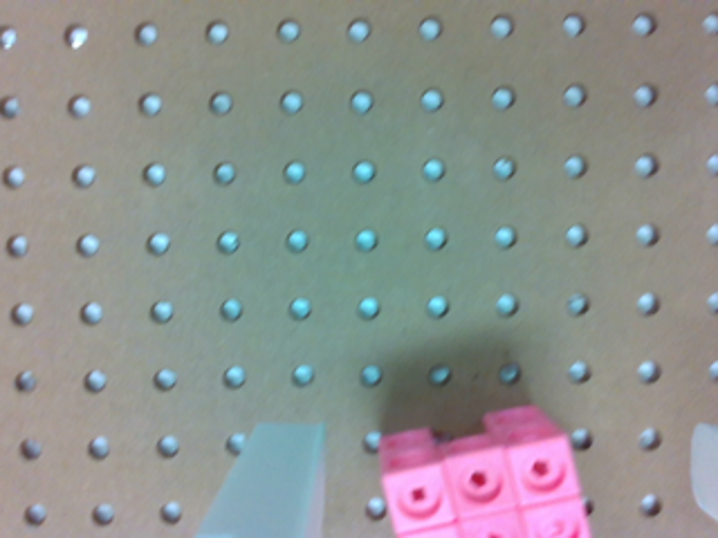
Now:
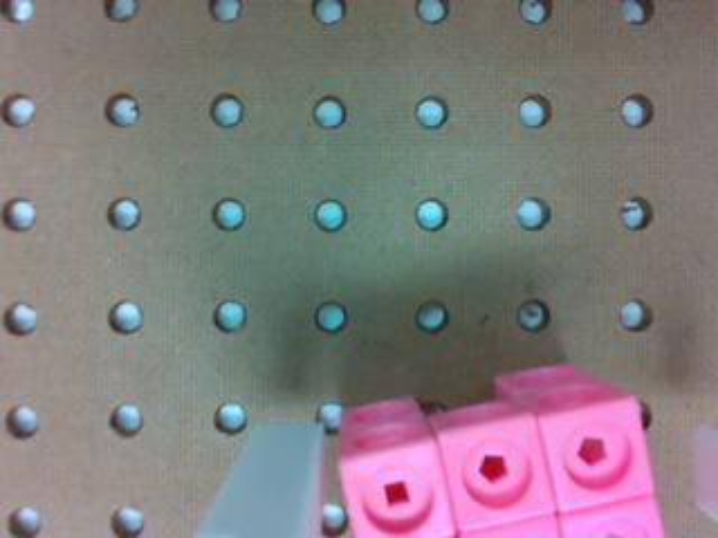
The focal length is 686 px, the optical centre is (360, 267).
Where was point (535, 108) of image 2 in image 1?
[506, 235]
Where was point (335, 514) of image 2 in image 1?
[377, 505]
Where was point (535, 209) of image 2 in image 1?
[508, 301]
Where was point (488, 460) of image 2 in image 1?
[475, 473]
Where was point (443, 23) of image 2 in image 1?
[444, 178]
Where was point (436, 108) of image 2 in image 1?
[438, 235]
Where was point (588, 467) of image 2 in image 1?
[538, 478]
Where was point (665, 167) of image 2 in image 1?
[597, 271]
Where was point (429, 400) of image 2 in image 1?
[440, 429]
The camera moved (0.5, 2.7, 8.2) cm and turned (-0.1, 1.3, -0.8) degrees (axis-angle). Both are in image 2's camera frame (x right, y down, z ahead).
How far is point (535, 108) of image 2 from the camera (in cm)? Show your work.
Match in image 1: (506, 235)
Lens distortion: small
Without the rotation = (506, 235) rotated by (0.1, -1.3, 0.8) degrees = (490, 236)
Shift in y = 236 − 108 = 128 px
Pixels from centre = 236 − 267 = -31 px
Depth = (focal length × move down − pixels from centre × move ahead) ÷ shift = (686 × 2.7 − (-31) × 8.2) ÷ 128 = (1852.2 − (-254.2)) ÷ 128 = 2106.4 ÷ 128 = 16.5 cm
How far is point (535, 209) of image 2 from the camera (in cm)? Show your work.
Match in image 1: (508, 301)
Lens distortion: small
Without the rotation = (508, 301) rotated by (0.1, -1.3, 0.8) degrees = (491, 302)
Shift in y = 302 − 209 = 93 px
Pixels from centre = 302 − 267 = 35 px
Depth = (focal length × move down − pixels from centre × move ahead) ÷ shift = (686 × 2.7 − 35 × 8.2) ÷ 93 = (1852.2 − 287) ÷ 93 = 1565.2 ÷ 93 = 16.8 cm
